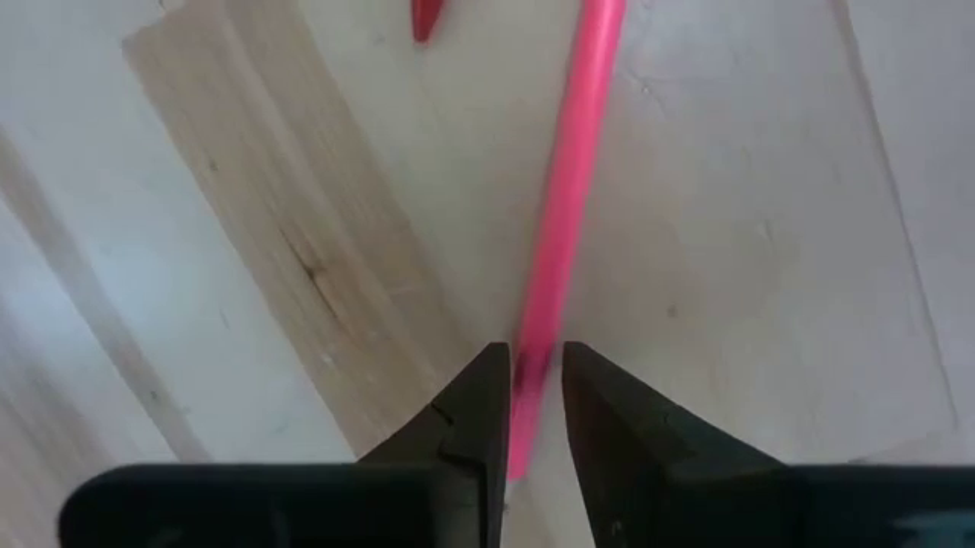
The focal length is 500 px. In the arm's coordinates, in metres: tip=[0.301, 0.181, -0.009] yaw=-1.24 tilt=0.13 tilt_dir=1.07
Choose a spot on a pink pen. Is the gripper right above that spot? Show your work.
Pink pen: pixel (561, 198)
Going straight down, the gripper lands at: (537, 361)
Gap right in the image ≈ 0.005 m
Gap up in the image ≈ 0.035 m
Image right, in the arm's axes = (cos(yaw), sin(yaw)) = (cos(-1.24), sin(-1.24)) = (0.325, -0.946)
Image up, in the arm's axes = (-sin(yaw), cos(yaw)) = (0.946, 0.325)
Move = gap right × image right + gap up × image up = 0.005 × (0.325, -0.946) + 0.035 × (0.946, 0.325) = (0.035, 0.007) m
New position = tip + move = (0.301, 0.181) + (0.035, 0.007) = (0.336, 0.188) m
Length of the move = √(0.035² + 0.007²) = 0.036 m
Lined up (within 0.02 m)? 0.036 ≥ 0.02, so no
